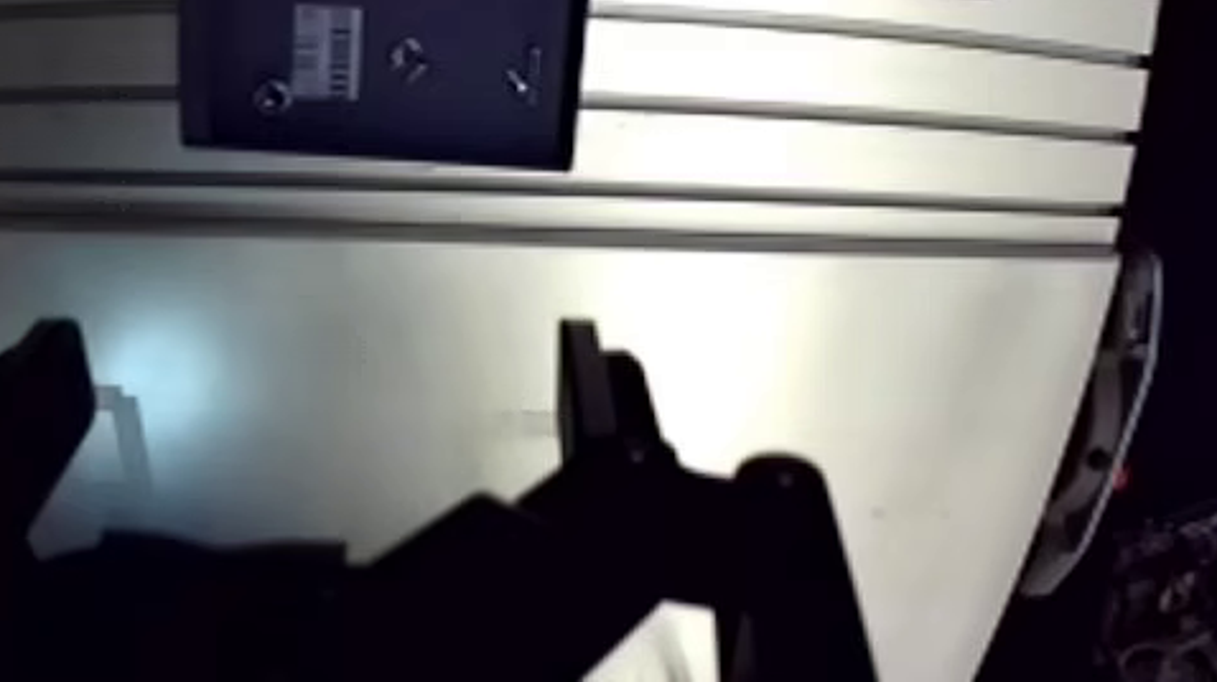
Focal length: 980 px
Which side of the image should the white label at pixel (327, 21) move toward to become horizontally centred?
(A) left
(B) right
B
Is the white label too wide to grasp if the fingers open to 1 in?
(A) Yes
(B) No
A
